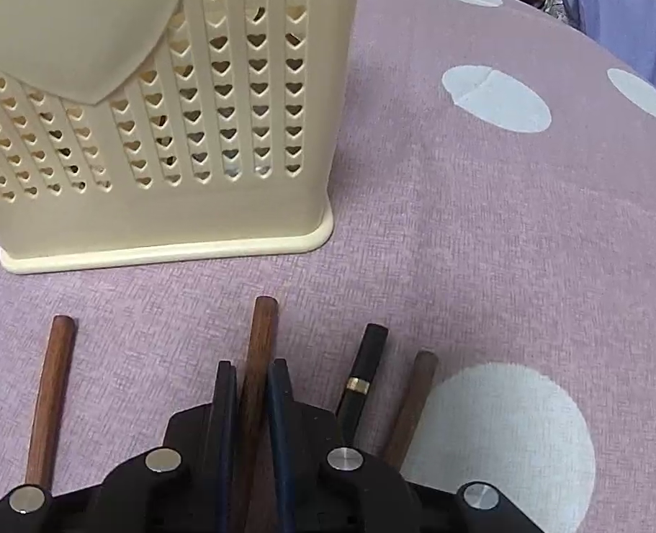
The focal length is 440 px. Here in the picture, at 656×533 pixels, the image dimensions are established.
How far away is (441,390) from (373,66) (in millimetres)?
189

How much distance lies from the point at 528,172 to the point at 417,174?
62 mm

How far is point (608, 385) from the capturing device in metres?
0.14

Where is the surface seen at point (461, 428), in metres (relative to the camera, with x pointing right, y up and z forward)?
(0.043, -0.049, 0.127)

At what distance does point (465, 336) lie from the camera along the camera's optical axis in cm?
14.5

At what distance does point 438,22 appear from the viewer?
0.30 metres

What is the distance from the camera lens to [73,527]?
0.06 m

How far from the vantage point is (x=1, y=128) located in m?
0.09

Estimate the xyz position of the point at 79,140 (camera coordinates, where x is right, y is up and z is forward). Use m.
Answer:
(-0.067, 0.035, 0.104)

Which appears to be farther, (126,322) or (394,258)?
(394,258)

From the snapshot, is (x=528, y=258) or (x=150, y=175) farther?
(x=528, y=258)

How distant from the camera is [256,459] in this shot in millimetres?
115

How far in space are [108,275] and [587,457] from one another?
182 mm

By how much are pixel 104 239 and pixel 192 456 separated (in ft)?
0.30

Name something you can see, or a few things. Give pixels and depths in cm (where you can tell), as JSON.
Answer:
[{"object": "cream holder", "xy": [104, 36], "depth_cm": 7.9}, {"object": "brown chopstick", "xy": [258, 366]}, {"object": "pink spotted tablecloth", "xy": [500, 229], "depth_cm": 17.5}]

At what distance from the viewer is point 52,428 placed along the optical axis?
0.11m

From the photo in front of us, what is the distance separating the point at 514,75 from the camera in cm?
25.7
